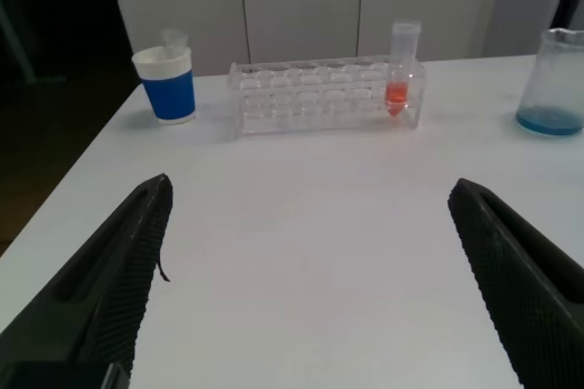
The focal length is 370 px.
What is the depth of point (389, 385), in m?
0.22
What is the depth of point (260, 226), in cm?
34.4
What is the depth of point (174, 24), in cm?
115.8
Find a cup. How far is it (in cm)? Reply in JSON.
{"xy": [164, 71], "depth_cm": 46.8}
